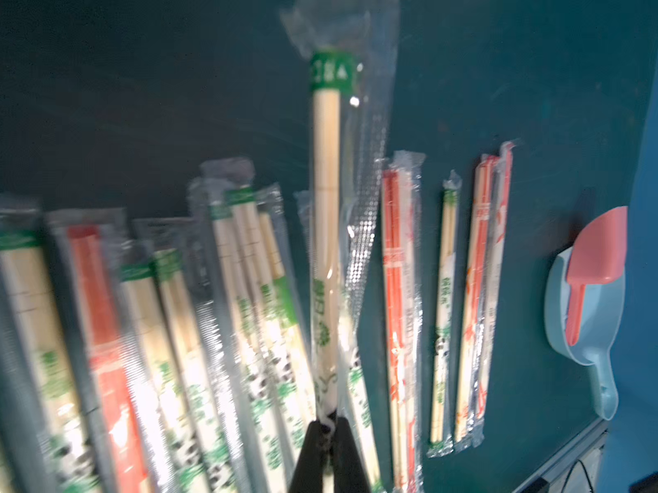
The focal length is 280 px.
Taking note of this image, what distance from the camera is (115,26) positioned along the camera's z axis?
10.4 cm

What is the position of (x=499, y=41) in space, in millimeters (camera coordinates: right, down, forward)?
(120, -134, 200)

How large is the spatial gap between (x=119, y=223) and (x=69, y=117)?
0.037 meters

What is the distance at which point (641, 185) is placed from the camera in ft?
1.149

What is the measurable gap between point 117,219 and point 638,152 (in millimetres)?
526

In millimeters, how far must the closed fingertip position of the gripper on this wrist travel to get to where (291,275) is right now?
72

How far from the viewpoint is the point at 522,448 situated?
31.9cm

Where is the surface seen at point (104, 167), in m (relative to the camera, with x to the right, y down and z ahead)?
(-0.086, -0.029, 0.107)

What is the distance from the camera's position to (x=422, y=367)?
0.707ft

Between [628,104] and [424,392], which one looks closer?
[424,392]

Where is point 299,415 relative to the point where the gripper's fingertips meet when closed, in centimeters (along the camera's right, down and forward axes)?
(-1.7, 4.1, 7.0)

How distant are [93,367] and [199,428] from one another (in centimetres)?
5.6

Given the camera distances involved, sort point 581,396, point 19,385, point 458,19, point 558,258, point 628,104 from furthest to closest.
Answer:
1. point 581,396
2. point 628,104
3. point 558,258
4. point 458,19
5. point 19,385

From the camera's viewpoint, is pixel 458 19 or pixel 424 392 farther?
pixel 424 392

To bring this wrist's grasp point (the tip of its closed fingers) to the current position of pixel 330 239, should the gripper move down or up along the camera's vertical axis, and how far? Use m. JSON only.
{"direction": "up", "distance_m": 0.056}

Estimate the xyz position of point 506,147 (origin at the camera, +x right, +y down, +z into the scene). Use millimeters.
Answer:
(138, -72, 218)

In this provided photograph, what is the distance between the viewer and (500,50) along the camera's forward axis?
202 millimetres

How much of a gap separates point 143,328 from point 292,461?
0.120 meters

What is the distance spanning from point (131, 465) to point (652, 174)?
0.565 metres

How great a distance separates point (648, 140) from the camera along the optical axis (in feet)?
1.120

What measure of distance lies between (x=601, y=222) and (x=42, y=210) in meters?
0.414

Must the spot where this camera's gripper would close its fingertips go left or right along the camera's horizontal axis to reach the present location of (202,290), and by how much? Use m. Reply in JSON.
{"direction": "left", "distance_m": 0.059}

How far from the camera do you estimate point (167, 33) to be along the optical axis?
0.111m

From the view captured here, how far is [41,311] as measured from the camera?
10.2 cm

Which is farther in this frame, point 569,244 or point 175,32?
point 569,244

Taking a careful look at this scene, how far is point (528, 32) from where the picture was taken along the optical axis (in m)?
0.213

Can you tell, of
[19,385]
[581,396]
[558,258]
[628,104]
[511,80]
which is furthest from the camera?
[581,396]
